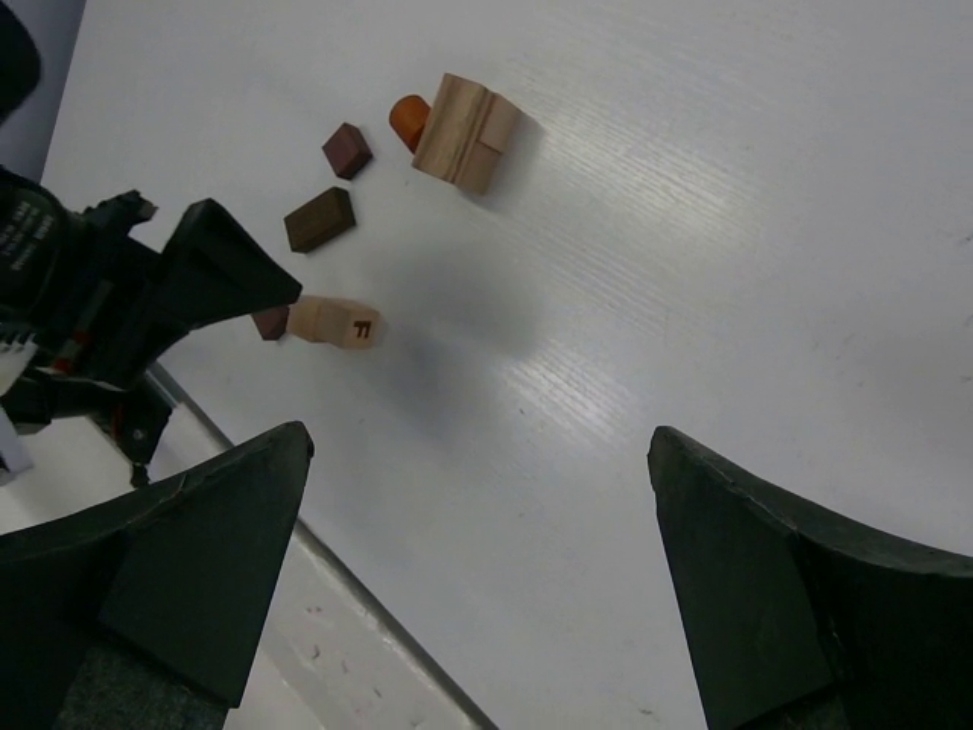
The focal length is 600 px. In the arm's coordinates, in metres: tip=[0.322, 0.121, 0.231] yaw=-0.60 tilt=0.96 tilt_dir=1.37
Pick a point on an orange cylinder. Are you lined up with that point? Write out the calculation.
Orange cylinder: at (411, 113)
Going straight down, the gripper lands at: (683, 388)
Gap right in the picture ≈ -0.169 m
Gap up in the picture ≈ 0.179 m
Picture right, in the arm's axes = (cos(yaw), sin(yaw)) = (cos(-0.60), sin(-0.60)) = (0.825, -0.565)
Picture up, in the arm's axes = (-sin(yaw), cos(yaw)) = (0.565, 0.825)
Move = gap right × picture right + gap up × picture up = -0.169 × (0.825, -0.565) + 0.179 × (0.565, 0.825) = (-0.038, 0.243) m
New position = tip + move = (0.322, 0.121) + (-0.038, 0.243) = (0.284, 0.364) m
Distance to move = √((-0.038)² + 0.243²) = 0.246 m
Lined up (within 0.02 m)? 0.246 ≥ 0.02, so no
